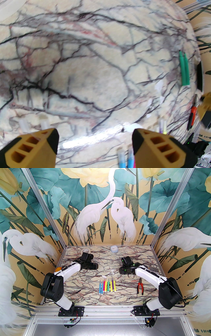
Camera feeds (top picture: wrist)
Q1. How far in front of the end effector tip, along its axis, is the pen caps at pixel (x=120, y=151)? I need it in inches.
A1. 1.4 inches

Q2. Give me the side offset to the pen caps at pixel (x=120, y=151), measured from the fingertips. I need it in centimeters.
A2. 5.8 centimeters to the right

